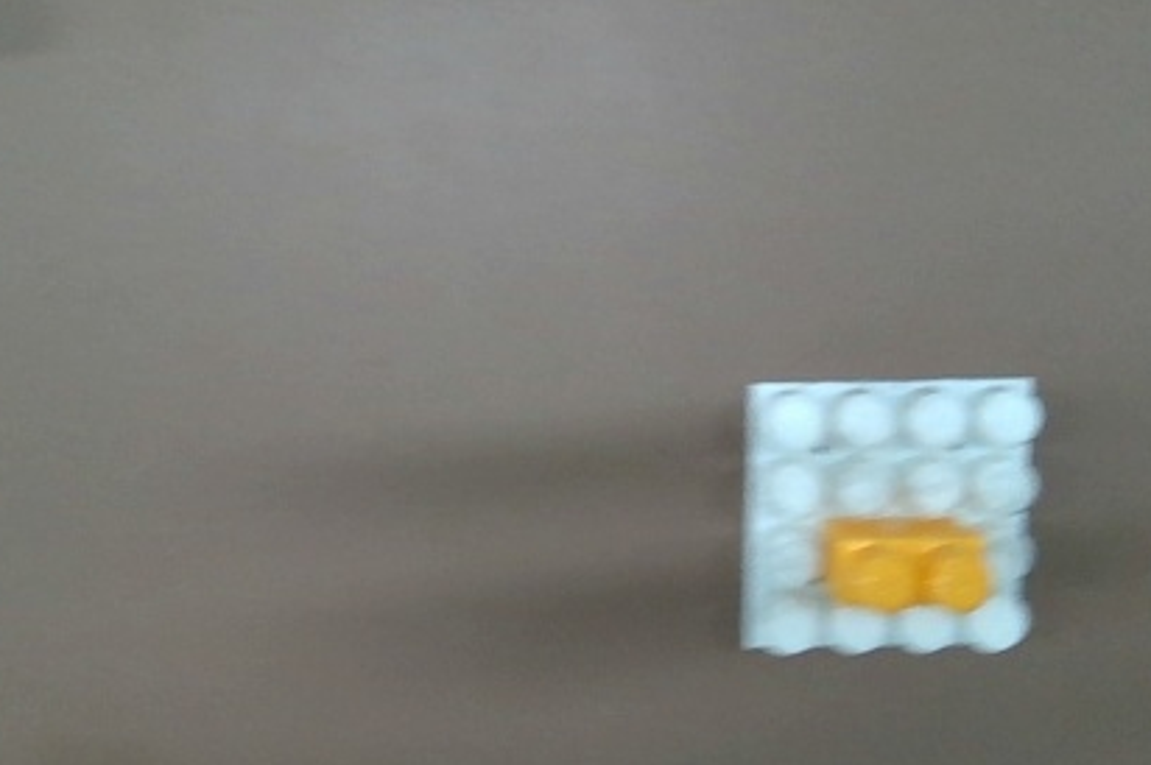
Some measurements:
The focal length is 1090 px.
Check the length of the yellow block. 6.6 centimeters or so.
